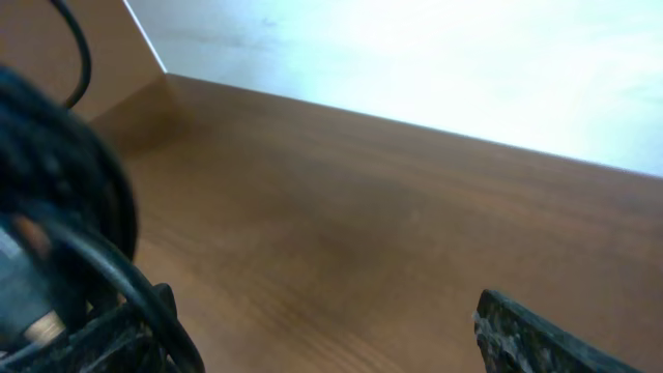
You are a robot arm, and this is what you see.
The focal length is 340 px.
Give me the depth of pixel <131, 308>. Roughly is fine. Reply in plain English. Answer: Its depth is about 8 cm.
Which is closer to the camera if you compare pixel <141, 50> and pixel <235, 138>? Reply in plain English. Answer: Pixel <235, 138>, by the look of it.
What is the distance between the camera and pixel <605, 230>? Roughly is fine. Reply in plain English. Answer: 41 cm, roughly.
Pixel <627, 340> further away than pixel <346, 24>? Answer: no
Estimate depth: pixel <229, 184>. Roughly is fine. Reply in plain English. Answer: Close to 61 cm.
